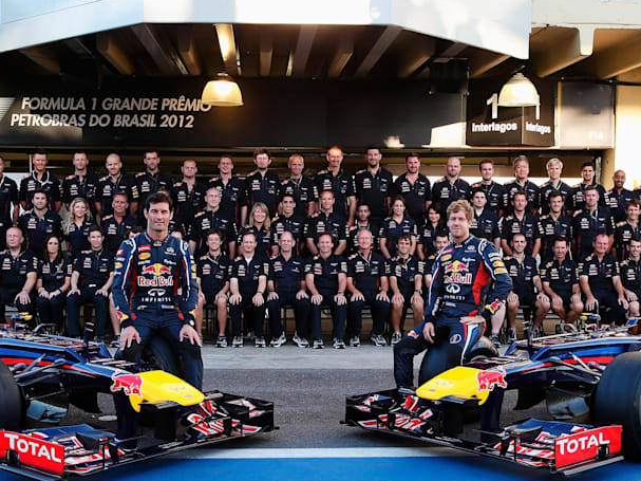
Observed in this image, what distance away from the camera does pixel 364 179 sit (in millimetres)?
11317

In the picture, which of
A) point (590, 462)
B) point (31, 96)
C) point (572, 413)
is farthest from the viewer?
point (31, 96)

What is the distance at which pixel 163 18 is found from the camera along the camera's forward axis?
911cm

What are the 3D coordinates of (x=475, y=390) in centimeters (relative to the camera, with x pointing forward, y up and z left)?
(533, -98, -101)

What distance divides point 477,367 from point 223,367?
368cm

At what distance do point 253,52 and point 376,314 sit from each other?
13.8 ft

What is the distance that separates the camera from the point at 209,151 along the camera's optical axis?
13.2 metres

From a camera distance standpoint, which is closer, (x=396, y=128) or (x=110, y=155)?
(x=110, y=155)

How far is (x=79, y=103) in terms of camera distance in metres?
12.3

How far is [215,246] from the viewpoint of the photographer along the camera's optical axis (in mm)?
10204

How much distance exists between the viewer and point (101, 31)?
9480mm

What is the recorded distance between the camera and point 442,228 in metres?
11.2

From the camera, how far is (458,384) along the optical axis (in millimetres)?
5412

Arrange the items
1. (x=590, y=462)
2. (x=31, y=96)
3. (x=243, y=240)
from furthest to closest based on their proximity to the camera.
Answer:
(x=31, y=96) > (x=243, y=240) > (x=590, y=462)

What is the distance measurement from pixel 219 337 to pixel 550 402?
523 cm

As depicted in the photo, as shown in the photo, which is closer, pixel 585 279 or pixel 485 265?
pixel 485 265

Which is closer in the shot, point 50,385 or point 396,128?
point 50,385

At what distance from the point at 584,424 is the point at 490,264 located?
133 centimetres

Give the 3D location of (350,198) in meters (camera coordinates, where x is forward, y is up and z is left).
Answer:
(11.22, 0.59, -0.41)

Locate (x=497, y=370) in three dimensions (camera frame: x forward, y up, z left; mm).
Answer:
(5451, -865, -1181)

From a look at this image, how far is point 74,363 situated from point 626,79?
1059cm

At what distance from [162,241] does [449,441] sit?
2.57m

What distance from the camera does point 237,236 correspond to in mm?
10795
